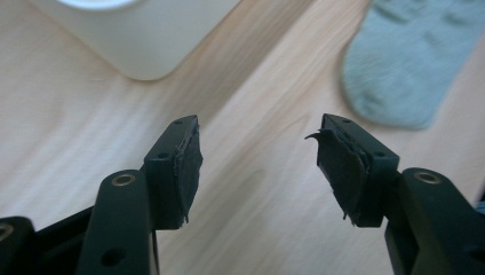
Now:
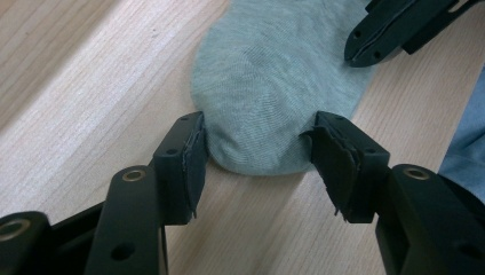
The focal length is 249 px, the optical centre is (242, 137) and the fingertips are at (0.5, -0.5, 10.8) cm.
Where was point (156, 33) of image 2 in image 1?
[317, 41]
